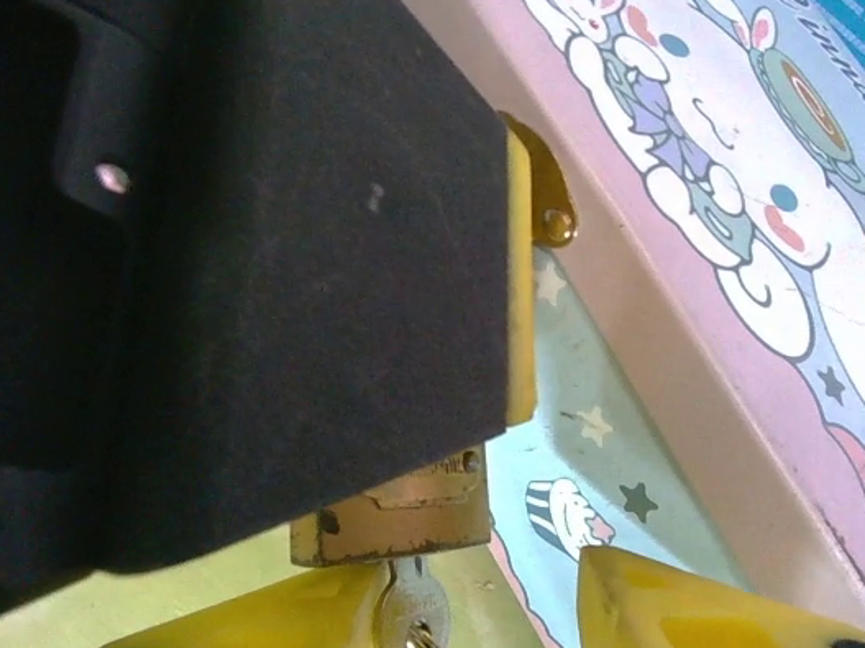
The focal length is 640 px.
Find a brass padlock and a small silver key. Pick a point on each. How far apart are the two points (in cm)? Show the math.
Brass padlock: pixel (432, 509), depth ≈ 8.4 cm
Small silver key: pixel (414, 604), depth ≈ 8.7 cm
Difference across the image ≈ 1.4 cm
Depth difference = 8.7 - 8.4 = 0.3 cm
Distance = √(difference across the image² + depth difference²) = √(1.4² + 0.3²) = 1.4 cm
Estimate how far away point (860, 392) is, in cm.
9.3
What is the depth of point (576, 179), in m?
0.083
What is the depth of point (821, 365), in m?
0.091
